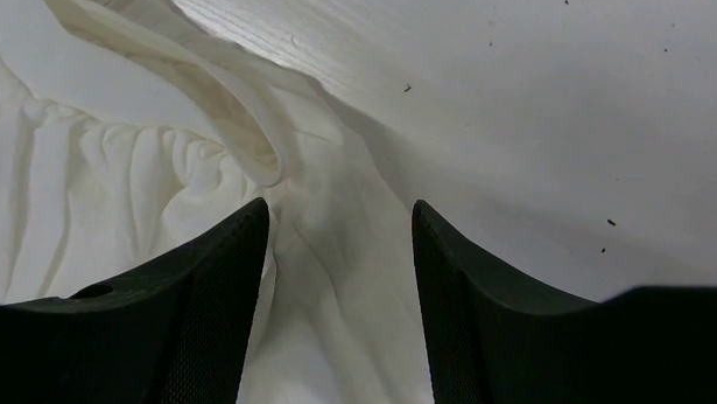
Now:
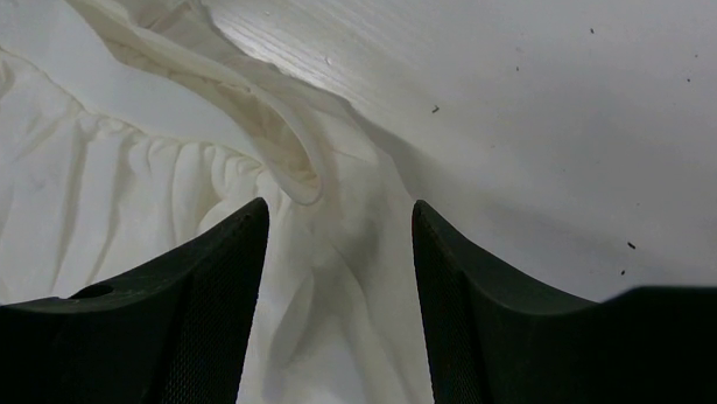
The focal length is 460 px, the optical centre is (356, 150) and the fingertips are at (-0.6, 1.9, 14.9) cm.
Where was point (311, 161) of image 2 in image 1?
[270, 141]
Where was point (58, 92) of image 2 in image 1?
[3, 76]
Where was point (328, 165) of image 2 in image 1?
[290, 145]
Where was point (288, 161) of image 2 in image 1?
[254, 144]
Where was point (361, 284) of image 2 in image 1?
[328, 271]
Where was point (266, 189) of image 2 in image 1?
[230, 174]
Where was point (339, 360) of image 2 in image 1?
[309, 352]
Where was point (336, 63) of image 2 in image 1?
[302, 43]
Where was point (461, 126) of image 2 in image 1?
[434, 105]
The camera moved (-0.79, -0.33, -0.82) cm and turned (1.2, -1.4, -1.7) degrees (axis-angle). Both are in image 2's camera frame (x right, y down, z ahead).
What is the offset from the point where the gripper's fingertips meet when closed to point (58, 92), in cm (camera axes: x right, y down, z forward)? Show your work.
In image 1: (3, 76)
Lens distortion: small
Corrected for the turn = (3, 76) rotated by (-1.2, 1.4, 1.7) degrees = (24, 77)
Parallax in x = 24 − 58 = -34 px
Pixels from centre = 24 − 356 = -332 px
Depth = (focal length × move right − pixels from centre × move ahead) / parallax = (460 × (-0.79) − (-332) × (-0.82)) / (-34) = (-363.4 − 272.24) / (-34) = -635.64 / (-34) = 18.7 cm
Right of the camera ≈ -12.3 cm
Down from the camera ≈ -2.4 cm
Offset = (right, down, depth) − fingertips = (-12.3, -2.4, 18.7) − (-0.6, 1.9, 14.9) = (-11.7, -4.3, 3.8) cm
Between the fingers? no
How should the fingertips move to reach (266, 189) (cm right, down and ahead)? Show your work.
In image 1: (230, 174)
Lens distortion: small
Corrected for the turn = (230, 174) rotated by (-1.2, 1.4, 1.7) degrees = (241, 180)
Parallax in x = 241 − 266 = -25 px
Pixels from centre = 241 − 356 = -115 px
Depth = (focal length × move right − pixels from centre × move ahead) / parallax = (460 × (-0.79) − (-115) × (-0.82)) / (-25) = (-363.4 − 94.3) / (-25) = -457.7 / (-25) = 18.3 cm
Right of the camera = (x − centre x) × depth / focal length = (266 − 356) × 18.3 / 460 = -3.6 cm
Down from the camera = (y − centre y) × depth / focal length = (189 − 150) × 18.3 / 460 = 1.6 cm
Offset = (right, down, depth) − fingertips = (-3.6, 1.6, 18.3) − (-0.6, 1.9, 14.9) = (-3.0, -0.3, 3.4) cm
Between the fingers? no
